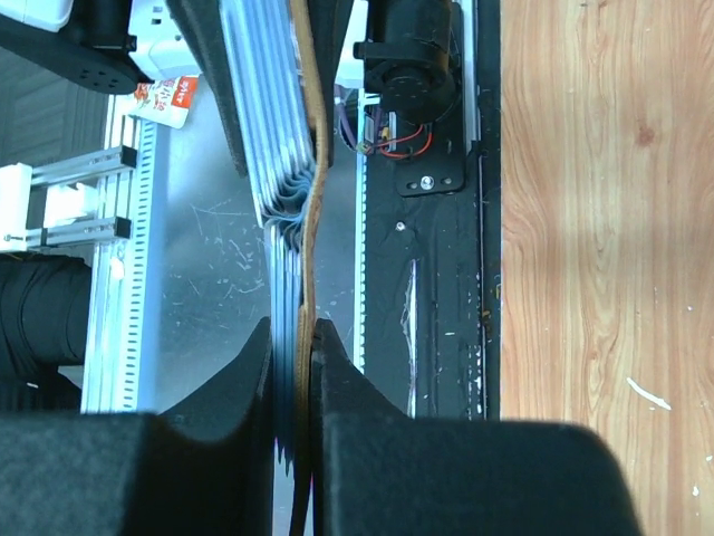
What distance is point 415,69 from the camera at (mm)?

375 mm.

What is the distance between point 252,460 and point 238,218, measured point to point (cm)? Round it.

54 cm.

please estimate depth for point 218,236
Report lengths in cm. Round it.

61 cm.

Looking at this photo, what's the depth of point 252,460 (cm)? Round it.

8 cm.

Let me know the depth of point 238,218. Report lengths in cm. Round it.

60 cm.

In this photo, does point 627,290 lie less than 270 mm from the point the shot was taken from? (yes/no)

No.

